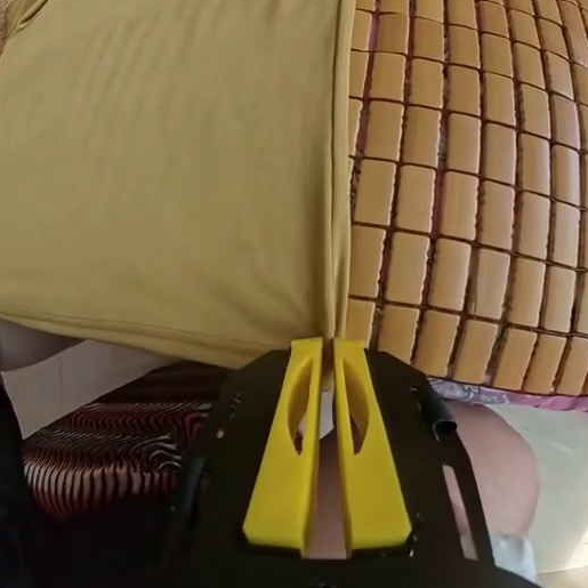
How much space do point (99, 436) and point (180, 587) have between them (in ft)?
1.215

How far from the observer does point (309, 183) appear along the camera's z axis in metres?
0.186

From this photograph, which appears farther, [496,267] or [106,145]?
[106,145]

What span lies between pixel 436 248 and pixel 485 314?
0.162ft

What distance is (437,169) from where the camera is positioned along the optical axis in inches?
6.95

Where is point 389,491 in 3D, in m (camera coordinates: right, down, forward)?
(0.020, 0.042, 0.058)

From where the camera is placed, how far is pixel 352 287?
0.184 m

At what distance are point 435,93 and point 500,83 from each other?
49mm

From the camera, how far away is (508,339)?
0.165 meters

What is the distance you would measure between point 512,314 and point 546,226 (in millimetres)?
62

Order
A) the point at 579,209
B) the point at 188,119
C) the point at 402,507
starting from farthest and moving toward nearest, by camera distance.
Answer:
1. the point at 188,119
2. the point at 579,209
3. the point at 402,507

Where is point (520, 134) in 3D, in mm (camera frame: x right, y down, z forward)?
(142, -111, 164)

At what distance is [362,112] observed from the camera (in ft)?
0.610

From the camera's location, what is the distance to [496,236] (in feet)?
0.546

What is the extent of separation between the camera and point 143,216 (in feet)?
0.691

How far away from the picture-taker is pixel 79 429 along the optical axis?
0.350 m

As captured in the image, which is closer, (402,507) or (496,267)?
(402,507)

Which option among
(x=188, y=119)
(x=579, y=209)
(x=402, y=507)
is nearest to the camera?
(x=402, y=507)

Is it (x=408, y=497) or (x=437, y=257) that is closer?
(x=408, y=497)

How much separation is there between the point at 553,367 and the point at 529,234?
0.284 ft

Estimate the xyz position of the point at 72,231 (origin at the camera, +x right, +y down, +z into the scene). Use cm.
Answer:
(-17.7, -5.5, 22.6)

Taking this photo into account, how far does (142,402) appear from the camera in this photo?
1.415ft

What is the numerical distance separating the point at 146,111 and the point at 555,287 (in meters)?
0.307
